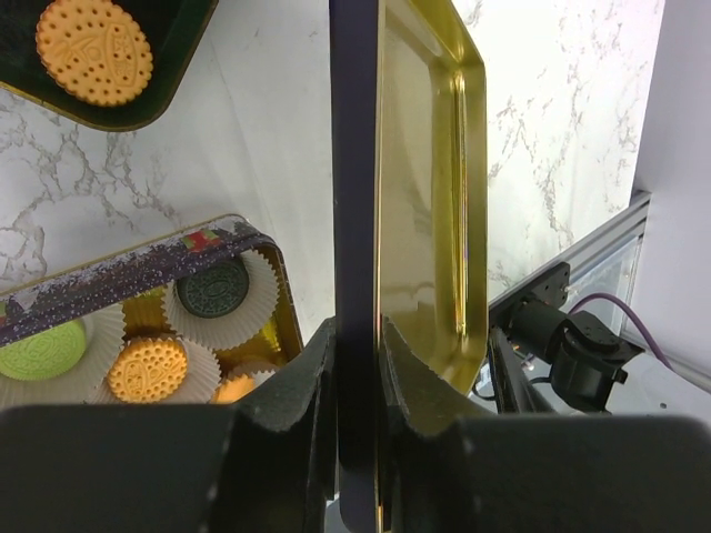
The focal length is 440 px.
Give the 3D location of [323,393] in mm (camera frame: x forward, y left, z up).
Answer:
(85, 7, -25)

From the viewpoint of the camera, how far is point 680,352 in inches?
28.43

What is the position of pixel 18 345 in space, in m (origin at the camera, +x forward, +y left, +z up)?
(0.234, 0.186, -0.042)

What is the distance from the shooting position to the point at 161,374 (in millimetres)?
286

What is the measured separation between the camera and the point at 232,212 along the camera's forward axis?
11.47 inches

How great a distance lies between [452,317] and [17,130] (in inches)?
9.97

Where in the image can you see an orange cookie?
[94, 50]

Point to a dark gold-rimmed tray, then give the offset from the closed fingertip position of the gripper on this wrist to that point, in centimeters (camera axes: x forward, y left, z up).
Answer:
[178, 56], offset (7.4, 9.3, 12.8)

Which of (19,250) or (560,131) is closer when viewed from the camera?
(19,250)

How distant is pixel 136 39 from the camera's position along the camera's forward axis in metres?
0.213

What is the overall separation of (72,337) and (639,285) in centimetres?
80.3

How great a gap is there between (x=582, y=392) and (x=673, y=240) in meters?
0.370

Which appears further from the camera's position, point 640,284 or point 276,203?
point 640,284

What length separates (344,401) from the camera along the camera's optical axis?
117 mm

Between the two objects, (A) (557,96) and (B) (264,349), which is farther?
(A) (557,96)

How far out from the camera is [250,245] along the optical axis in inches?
9.76

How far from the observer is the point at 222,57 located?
0.252m

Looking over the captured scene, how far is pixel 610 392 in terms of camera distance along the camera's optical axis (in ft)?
1.380
